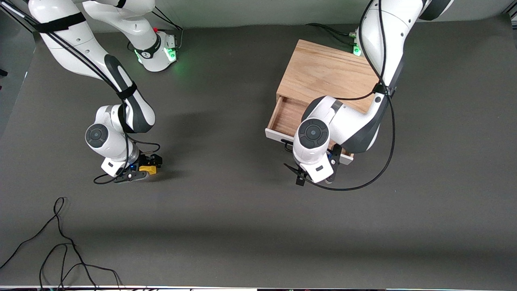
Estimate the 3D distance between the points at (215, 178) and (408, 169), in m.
0.773
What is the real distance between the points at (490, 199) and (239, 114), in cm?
103.3
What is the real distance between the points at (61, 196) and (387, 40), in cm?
127.1
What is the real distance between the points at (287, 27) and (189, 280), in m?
1.205
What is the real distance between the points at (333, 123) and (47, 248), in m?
1.138
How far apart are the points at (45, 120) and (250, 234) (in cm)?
106.7
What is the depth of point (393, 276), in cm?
92.5
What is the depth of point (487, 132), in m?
1.088
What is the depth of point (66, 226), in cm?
102.8
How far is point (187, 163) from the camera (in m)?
1.102
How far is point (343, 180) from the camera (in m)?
1.047
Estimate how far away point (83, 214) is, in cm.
104.1
